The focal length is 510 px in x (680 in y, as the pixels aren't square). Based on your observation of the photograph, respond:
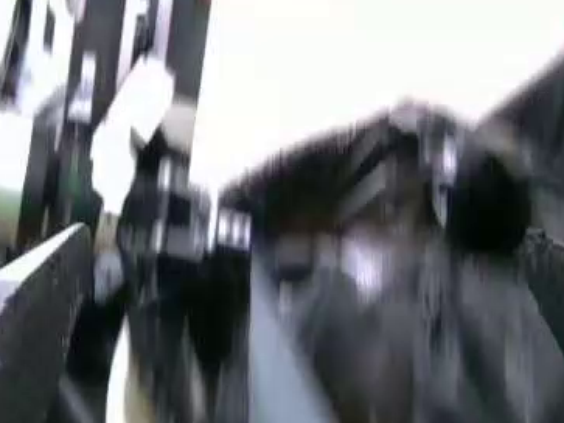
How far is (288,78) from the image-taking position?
705 millimetres

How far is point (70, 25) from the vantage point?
1.09 metres

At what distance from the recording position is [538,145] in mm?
438

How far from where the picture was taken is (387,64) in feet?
1.95

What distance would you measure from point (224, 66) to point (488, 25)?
41.4 cm

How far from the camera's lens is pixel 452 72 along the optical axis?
540 mm

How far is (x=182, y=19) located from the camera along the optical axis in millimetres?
1408

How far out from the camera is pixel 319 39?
0.67 metres

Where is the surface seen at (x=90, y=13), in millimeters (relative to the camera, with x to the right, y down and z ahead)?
(-429, -332, 1110)

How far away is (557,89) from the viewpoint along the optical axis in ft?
1.43

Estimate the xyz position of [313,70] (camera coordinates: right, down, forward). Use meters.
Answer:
(0.039, -0.139, 0.676)

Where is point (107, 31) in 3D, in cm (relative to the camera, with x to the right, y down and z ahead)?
(-40.0, -30.8, 113.8)

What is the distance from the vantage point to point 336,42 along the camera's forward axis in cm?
65.2
